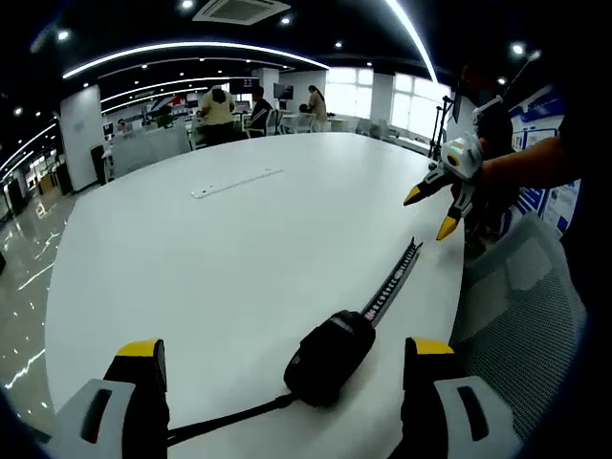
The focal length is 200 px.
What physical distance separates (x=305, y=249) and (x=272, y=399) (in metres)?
0.23

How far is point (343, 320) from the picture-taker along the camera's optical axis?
14.5cm

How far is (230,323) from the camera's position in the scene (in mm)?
221

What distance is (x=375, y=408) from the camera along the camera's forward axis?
14.4 cm

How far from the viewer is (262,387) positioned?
16.5 cm

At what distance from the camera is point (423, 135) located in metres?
4.06

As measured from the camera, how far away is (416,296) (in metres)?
0.26

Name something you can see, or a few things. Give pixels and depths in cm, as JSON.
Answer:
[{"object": "blade", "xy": [387, 285], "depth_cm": 26.8}, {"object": "case", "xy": [334, 357], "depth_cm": 12.5}]

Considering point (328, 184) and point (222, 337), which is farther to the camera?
point (328, 184)

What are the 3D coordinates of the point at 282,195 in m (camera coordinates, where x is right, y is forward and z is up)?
(-0.032, 0.481, 0.114)

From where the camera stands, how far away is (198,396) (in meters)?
0.15

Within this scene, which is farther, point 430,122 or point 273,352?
point 430,122

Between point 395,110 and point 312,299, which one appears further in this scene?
point 395,110

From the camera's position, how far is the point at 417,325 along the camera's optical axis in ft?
0.72

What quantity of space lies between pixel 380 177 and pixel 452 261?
0.43m

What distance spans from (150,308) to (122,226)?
0.985 ft

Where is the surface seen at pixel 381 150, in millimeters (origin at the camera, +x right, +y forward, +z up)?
(521, 1071, 563)

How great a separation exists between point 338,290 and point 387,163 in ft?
2.62
